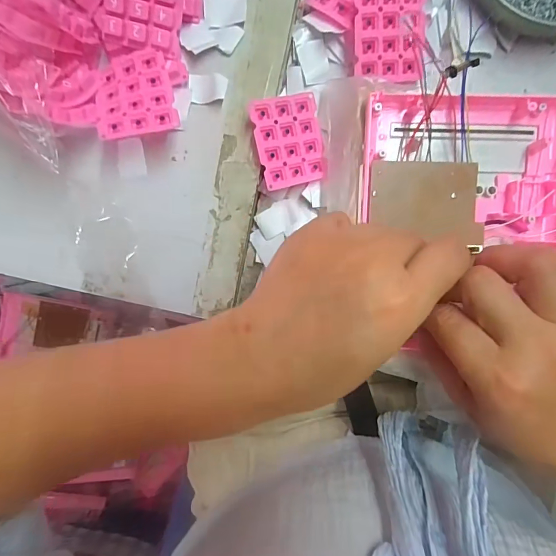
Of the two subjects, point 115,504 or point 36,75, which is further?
point 115,504

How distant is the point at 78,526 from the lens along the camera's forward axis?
2.352ft

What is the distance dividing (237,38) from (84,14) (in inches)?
4.09

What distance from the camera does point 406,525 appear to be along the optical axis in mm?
189

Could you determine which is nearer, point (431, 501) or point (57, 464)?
point (57, 464)

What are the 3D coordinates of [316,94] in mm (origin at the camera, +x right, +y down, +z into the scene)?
(28, -132, 277)

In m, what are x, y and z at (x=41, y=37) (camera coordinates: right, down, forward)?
(-0.136, -0.138, 0.222)

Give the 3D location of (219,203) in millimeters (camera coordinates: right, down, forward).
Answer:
(-42, -54, 278)

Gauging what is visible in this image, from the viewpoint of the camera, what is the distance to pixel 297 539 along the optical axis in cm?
19.4

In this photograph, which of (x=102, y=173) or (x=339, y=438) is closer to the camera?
(x=102, y=173)

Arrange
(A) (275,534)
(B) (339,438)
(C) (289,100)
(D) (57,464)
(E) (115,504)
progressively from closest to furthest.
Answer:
(D) (57,464), (A) (275,534), (C) (289,100), (B) (339,438), (E) (115,504)

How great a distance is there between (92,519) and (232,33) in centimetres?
82.3

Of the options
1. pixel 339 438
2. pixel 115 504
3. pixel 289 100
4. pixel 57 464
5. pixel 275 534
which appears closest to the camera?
pixel 57 464

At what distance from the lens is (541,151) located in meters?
0.247

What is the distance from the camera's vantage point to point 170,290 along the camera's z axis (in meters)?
0.282

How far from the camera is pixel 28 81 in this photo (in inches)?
8.75

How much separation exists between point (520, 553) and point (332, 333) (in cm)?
16.3

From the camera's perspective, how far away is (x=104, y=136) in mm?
240

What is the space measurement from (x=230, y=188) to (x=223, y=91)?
6.6cm

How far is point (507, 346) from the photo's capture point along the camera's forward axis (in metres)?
0.187

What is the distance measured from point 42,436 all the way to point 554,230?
12.30 inches

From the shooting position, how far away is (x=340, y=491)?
22.7 centimetres

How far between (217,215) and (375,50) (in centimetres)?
15.8
